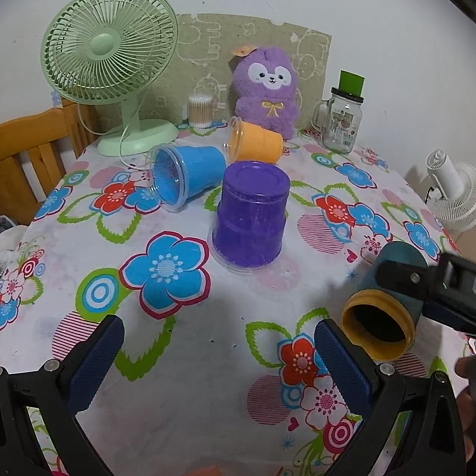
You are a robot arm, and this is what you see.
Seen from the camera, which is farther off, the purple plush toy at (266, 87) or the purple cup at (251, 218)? The purple plush toy is more distant.
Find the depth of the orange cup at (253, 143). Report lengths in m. The orange cup at (253, 143) sits about 0.306m away.
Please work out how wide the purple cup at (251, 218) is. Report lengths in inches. Approximately 2.3in.
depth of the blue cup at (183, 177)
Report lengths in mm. Somewhere near 224mm.
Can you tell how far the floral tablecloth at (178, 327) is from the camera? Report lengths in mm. It's about 173mm away.
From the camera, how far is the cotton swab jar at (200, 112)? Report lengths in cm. 43.5cm or so.
